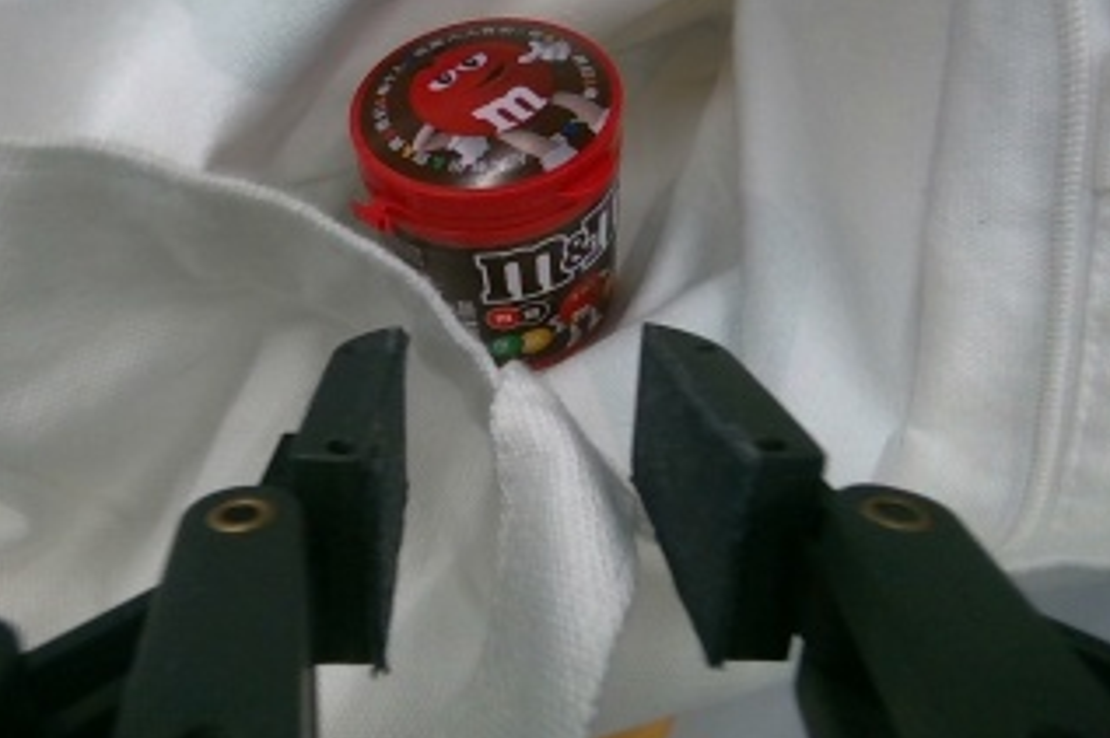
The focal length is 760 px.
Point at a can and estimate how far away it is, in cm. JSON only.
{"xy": [488, 103], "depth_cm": 17.3}
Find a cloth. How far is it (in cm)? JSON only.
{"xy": [43, 271], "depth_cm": 8.7}
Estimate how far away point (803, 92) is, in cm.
21.3
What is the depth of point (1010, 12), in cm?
13.7
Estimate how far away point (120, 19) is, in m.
0.179
